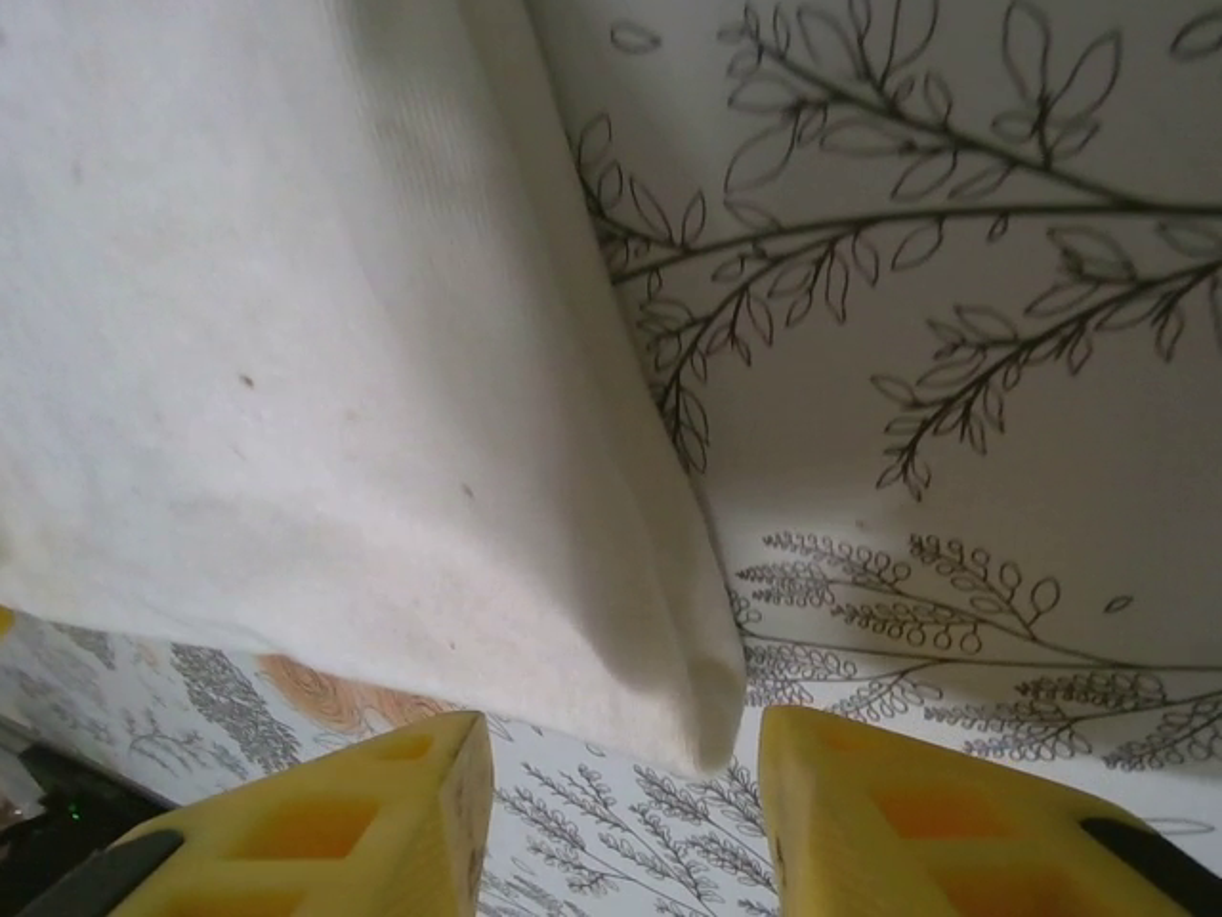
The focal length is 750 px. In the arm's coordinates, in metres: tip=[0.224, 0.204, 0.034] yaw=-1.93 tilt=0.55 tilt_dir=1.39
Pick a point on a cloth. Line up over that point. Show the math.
Cloth: at (333, 421)
Going straight down, the gripper lands at: (648, 710)
Offset right in the image ≈ -0.051 m
Offset up in the image ≈ 0.030 m
Image right, in the arm's axes = (cos(yaw), sin(yaw)) = (cos(-1.93), sin(-1.93)) = (-0.352, -0.936)
Image up, in the arm's axes = (-sin(yaw), cos(yaw)) = (0.936, -0.352)
Move = offset right × image right + offset up × image up = -0.051 × (-0.352, -0.936) + 0.030 × (0.936, -0.352) = (0.046, 0.037) m
New position = tip + move = (0.224, 0.204) + (0.046, 0.037) = (0.270, 0.241) m
Distance to move = √(0.046² + 0.037²) = 0.059 m
Lined up before the move (within 0.02 m)? 0.059 ≥ 0.02, so no
